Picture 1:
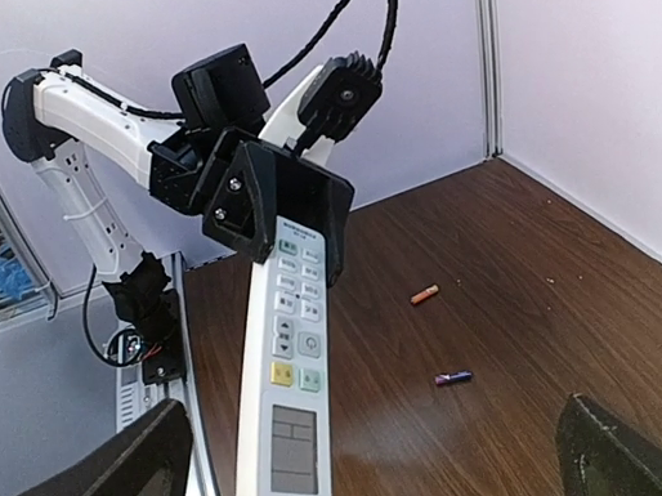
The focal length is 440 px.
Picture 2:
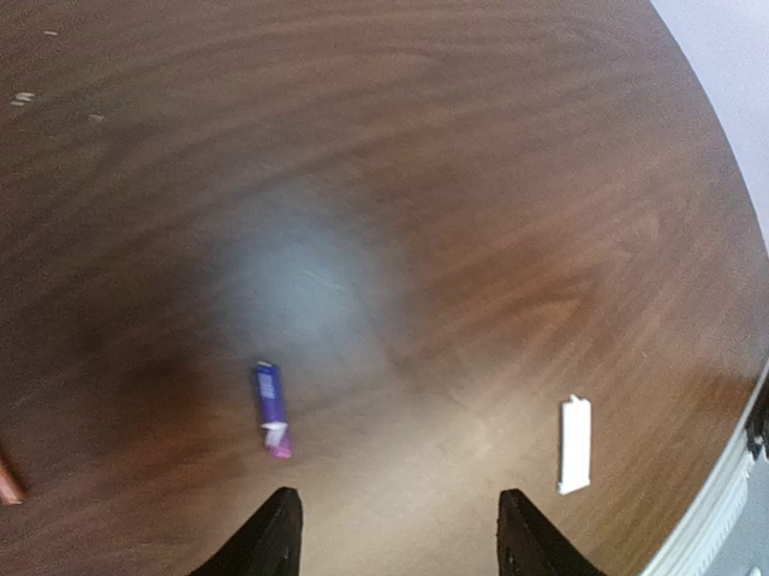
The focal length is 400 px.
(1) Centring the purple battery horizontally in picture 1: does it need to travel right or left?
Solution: left
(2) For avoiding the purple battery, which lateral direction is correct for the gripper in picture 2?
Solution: right
